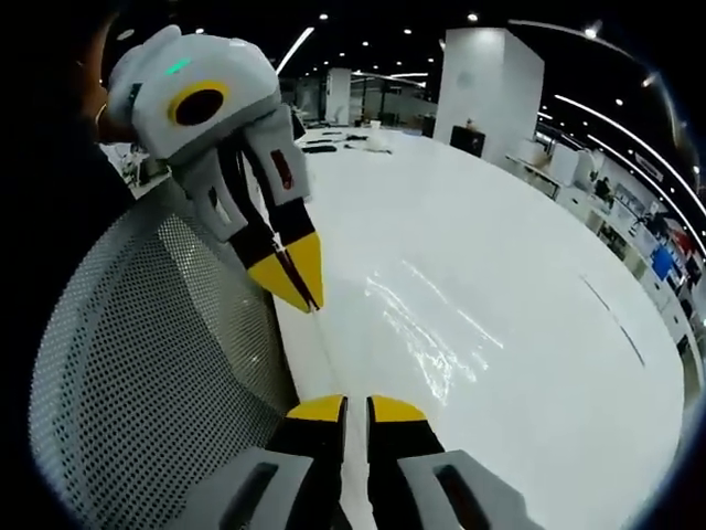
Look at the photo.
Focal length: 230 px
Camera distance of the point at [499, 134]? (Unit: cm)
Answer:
179.2 cm
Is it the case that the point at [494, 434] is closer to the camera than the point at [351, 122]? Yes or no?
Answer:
yes
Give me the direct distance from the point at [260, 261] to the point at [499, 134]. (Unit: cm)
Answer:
284.3 cm
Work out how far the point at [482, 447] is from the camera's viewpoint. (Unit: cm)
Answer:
14.0 cm
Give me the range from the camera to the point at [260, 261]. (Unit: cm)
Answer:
13.1 cm
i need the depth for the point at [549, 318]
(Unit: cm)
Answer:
24.8 cm
